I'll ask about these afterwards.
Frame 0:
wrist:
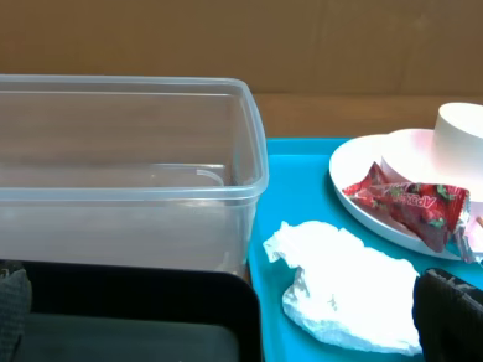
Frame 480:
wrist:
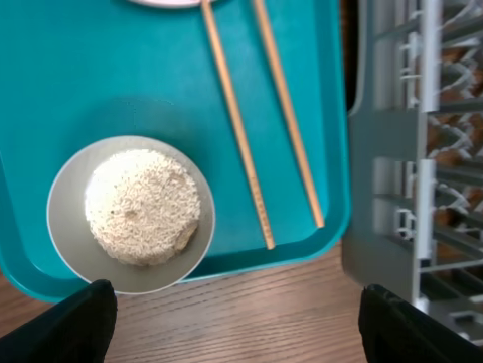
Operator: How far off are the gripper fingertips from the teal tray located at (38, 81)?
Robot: 253 mm from the fingertips.
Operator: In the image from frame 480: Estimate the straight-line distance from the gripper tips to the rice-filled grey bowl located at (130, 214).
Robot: Distance is 193 mm.
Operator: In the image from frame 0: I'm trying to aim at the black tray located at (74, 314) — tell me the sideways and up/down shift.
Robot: You'd go 101 mm left and 153 mm down.
